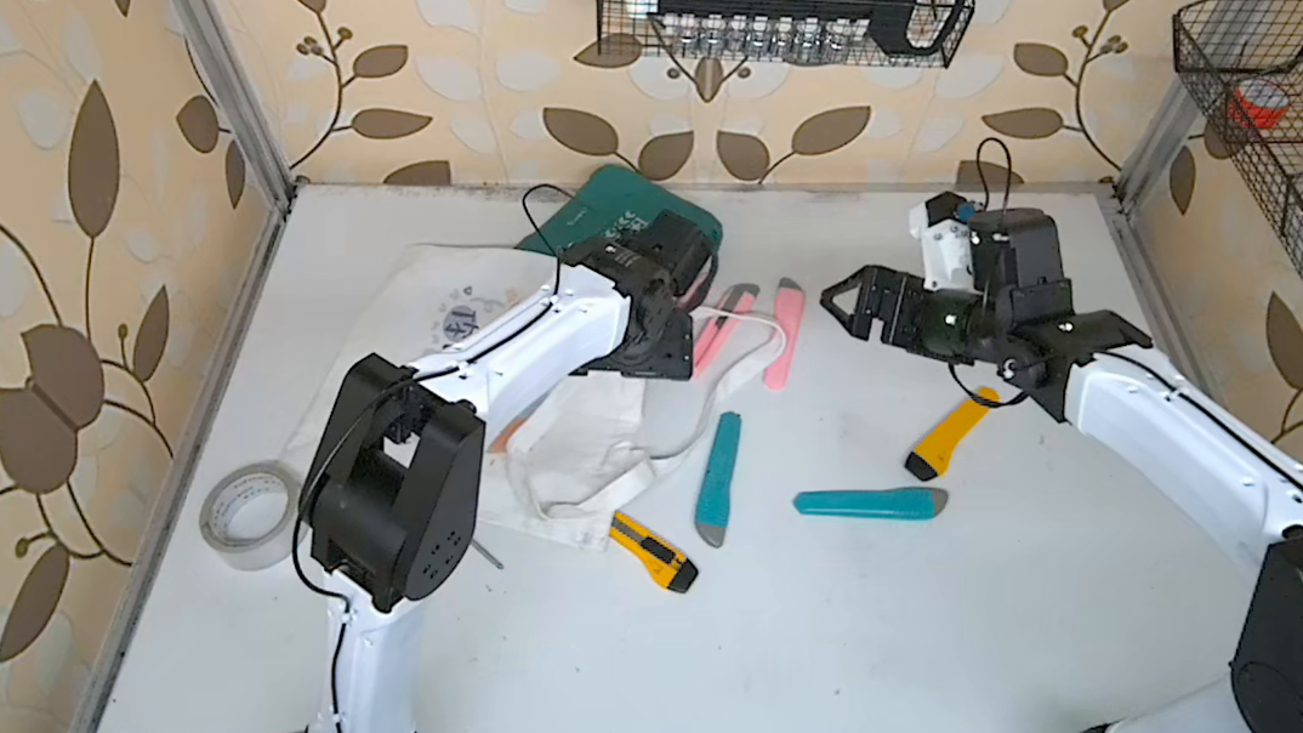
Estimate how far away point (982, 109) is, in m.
1.170
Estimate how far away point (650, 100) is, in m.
1.150
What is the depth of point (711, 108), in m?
1.167
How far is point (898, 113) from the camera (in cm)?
117.2
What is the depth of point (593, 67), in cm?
111.1
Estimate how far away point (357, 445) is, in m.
0.530
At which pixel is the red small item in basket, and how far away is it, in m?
(1255, 101), 0.893 m
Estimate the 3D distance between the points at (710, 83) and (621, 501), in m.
0.542
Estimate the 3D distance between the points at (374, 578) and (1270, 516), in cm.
50.1
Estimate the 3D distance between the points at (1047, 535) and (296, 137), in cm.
103.9
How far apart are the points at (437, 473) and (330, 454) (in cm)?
7.7
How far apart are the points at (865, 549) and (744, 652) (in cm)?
16.4
